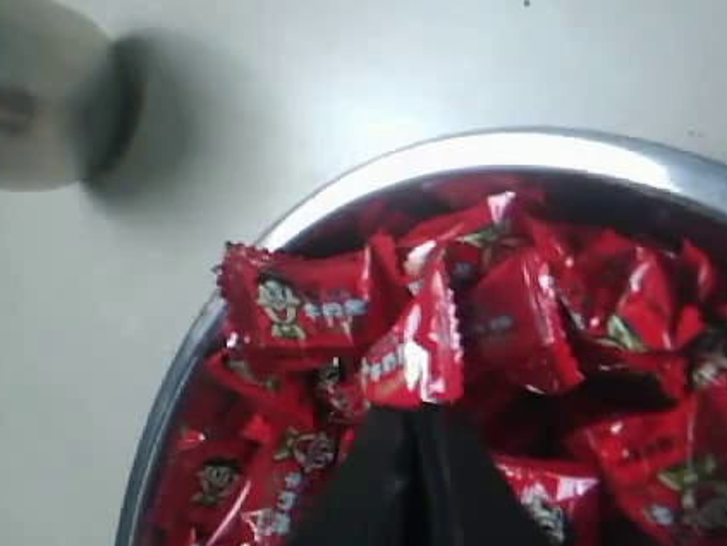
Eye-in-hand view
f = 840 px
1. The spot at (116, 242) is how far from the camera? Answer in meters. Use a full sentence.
Looking through the camera, the spot at (116, 242) is about 0.332m away.
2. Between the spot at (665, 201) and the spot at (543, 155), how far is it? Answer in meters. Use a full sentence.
A straight line from the spot at (543, 155) to the spot at (665, 201) would be 0.025m long.
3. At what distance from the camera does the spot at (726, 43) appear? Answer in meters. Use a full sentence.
The camera sees the spot at (726, 43) at a depth of 0.165m.
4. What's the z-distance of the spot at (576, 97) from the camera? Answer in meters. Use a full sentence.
The estimated depth of the spot at (576, 97) from the camera is 0.189m.
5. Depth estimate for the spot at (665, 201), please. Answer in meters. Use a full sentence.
The image puts the spot at (665, 201) at a depth of 0.133m.
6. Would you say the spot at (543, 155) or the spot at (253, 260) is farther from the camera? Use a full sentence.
Between the spot at (543, 155) and the spot at (253, 260), the greater distance from the camera belongs to the spot at (253, 260).
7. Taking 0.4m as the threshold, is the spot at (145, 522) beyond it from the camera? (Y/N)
N
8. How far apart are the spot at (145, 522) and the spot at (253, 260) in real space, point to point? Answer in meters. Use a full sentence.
A string stretched from the spot at (145, 522) to the spot at (253, 260) would measure 0.085m.
